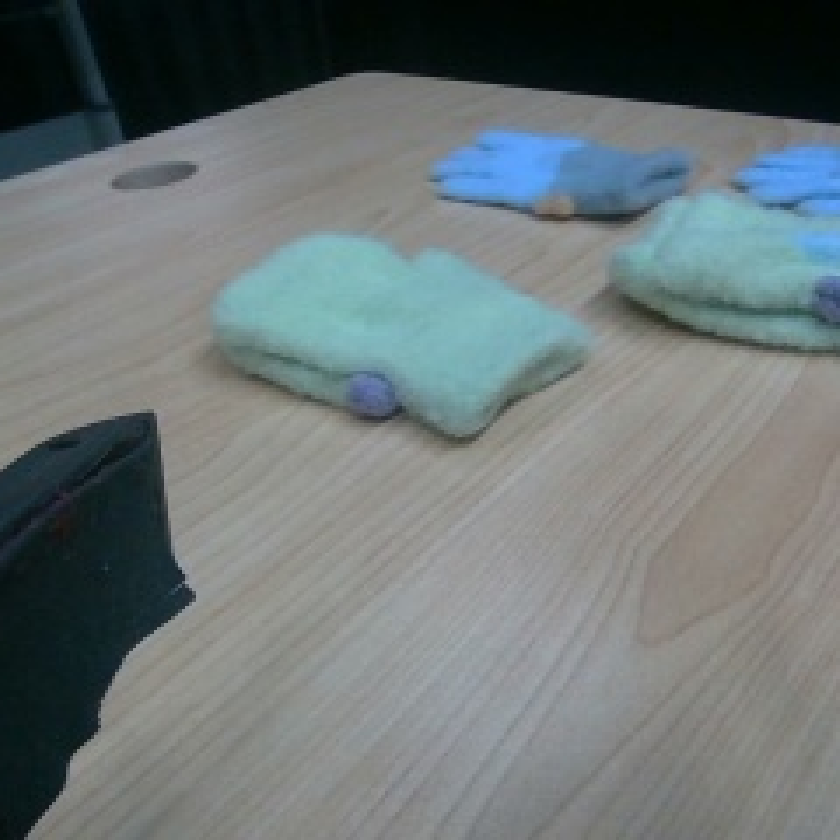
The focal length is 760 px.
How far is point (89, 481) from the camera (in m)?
0.077
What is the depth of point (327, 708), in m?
0.149
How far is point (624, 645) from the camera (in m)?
0.156
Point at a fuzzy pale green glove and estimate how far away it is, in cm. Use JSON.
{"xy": [386, 334], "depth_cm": 23.4}
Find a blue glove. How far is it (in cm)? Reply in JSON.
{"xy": [558, 176], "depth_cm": 35.3}
